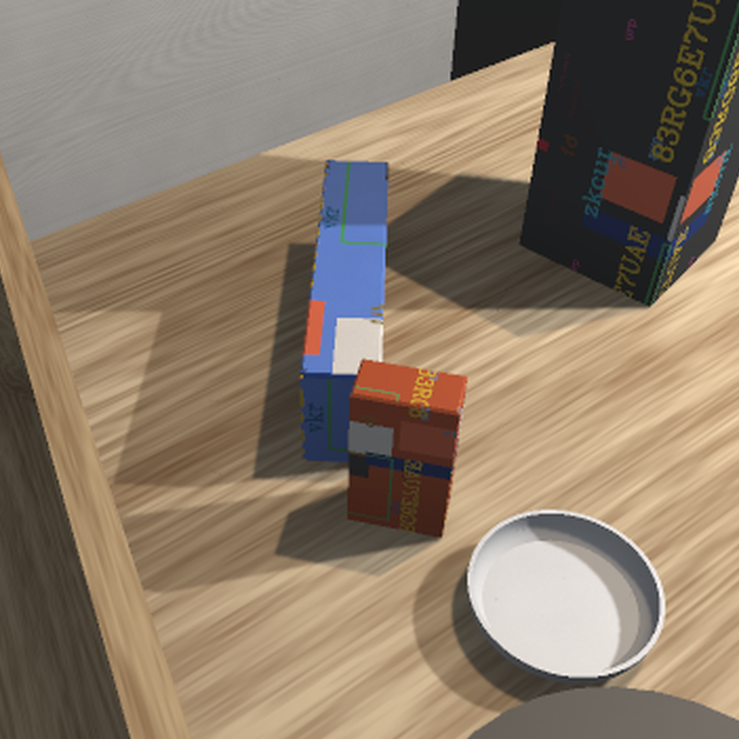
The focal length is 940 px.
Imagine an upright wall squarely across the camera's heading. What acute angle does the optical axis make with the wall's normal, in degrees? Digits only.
44
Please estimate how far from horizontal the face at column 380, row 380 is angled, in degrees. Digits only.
0
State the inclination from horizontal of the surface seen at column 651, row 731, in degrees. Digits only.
0
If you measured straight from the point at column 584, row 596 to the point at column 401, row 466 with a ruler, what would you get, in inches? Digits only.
3
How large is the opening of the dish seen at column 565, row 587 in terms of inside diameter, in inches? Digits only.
2
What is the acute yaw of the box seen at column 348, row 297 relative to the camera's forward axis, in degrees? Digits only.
0
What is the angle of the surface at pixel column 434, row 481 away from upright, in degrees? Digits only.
0
